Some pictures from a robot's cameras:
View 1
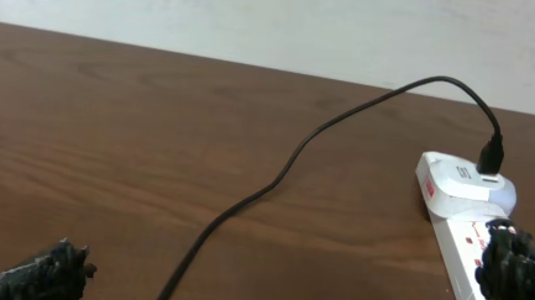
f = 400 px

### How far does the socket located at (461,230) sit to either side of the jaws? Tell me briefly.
My estimate is 14.8 cm right.

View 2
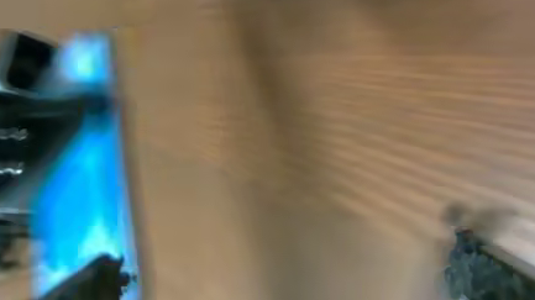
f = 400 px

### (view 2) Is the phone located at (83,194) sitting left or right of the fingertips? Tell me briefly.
Confirmed: left.

